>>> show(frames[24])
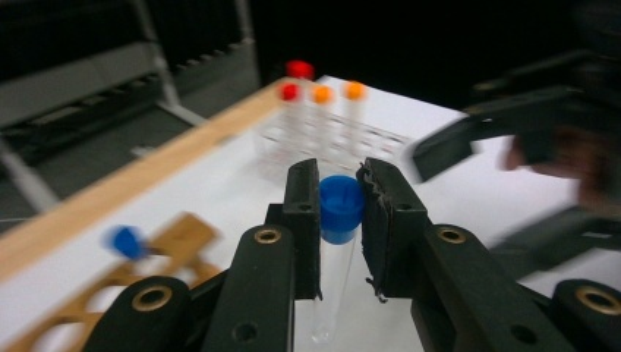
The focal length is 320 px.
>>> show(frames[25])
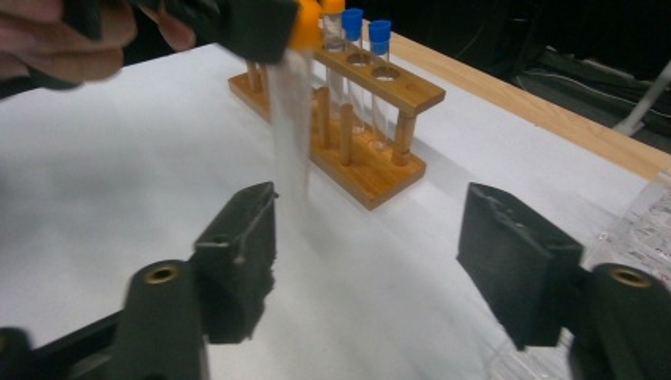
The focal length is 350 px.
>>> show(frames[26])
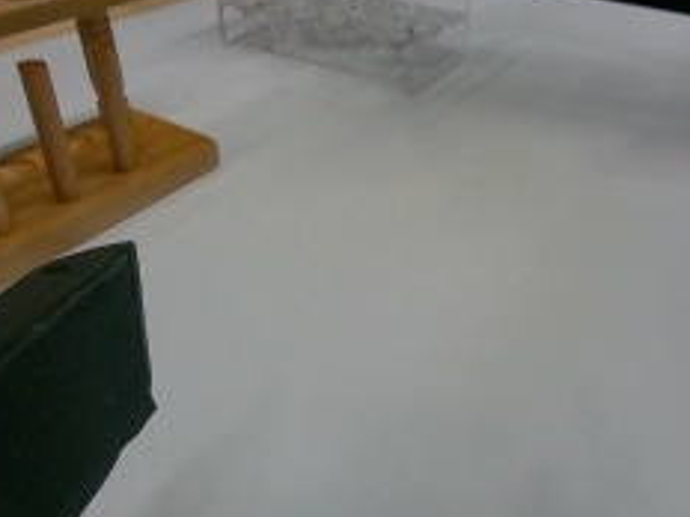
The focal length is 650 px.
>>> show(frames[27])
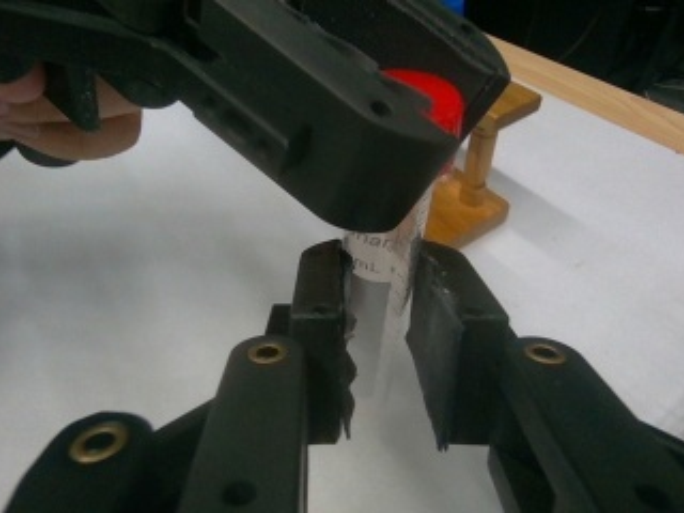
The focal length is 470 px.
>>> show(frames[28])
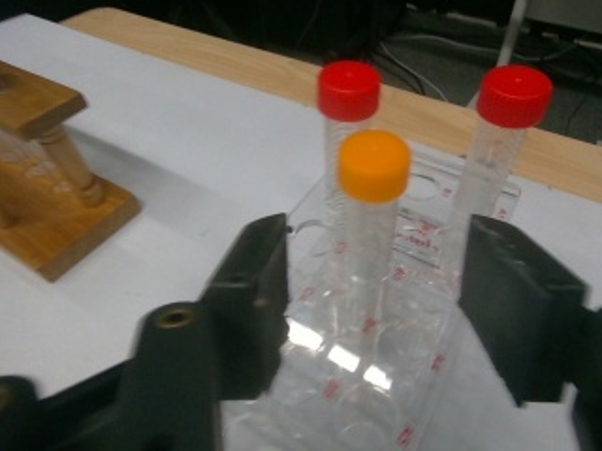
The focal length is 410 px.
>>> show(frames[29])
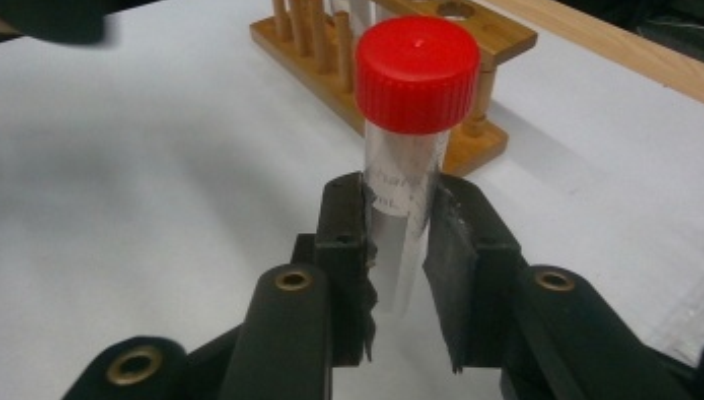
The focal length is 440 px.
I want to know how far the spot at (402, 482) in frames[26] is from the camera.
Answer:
Roughly 0.19 meters.
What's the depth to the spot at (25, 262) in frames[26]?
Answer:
Looks like 0.26 meters.
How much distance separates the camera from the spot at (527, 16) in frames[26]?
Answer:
About 0.53 meters from the camera.
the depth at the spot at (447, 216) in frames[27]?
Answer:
About 0.28 meters from the camera.
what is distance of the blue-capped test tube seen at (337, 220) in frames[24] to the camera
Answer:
The depth is 0.09 meters.
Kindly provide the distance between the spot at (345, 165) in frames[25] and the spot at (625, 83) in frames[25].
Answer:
The distance is about 2.06 meters.
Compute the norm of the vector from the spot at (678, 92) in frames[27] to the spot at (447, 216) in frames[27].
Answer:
It comes to 1.81 meters.
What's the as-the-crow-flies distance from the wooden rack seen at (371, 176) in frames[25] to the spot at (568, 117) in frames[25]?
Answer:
About 0.29 meters, straight-line.
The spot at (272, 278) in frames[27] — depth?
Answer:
It's 0.27 meters away.
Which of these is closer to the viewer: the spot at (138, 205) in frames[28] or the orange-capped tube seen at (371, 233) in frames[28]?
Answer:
The orange-capped tube seen at (371, 233) in frames[28] sits closer.
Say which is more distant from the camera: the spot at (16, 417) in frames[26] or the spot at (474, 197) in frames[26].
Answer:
The spot at (474, 197) in frames[26].
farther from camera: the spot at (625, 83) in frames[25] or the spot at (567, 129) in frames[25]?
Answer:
The spot at (625, 83) in frames[25], by depth.
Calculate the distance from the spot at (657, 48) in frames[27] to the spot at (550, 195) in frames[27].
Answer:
Somewhere around 1.43 meters.
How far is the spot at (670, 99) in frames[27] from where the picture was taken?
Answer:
1.59 meters or so.
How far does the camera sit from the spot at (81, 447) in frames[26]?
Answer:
The spot at (81, 447) in frames[26] sits about 0.08 meters away.
